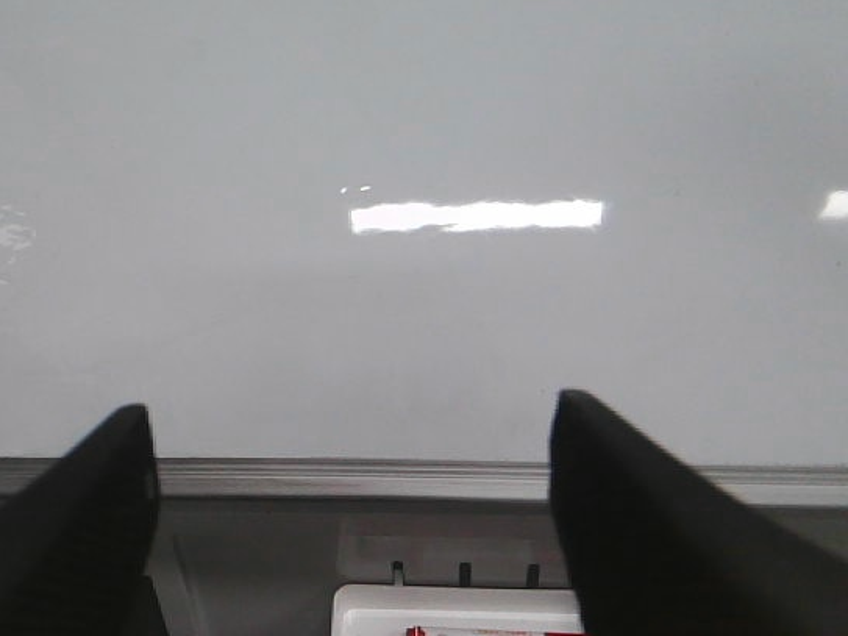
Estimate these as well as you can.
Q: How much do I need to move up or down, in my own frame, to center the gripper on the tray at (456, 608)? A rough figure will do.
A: Down: 0.29m.
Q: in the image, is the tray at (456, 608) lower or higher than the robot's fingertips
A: Lower.
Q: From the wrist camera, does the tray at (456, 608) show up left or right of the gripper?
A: Right.
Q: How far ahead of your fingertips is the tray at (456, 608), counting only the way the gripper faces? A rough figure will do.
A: 0.25m.
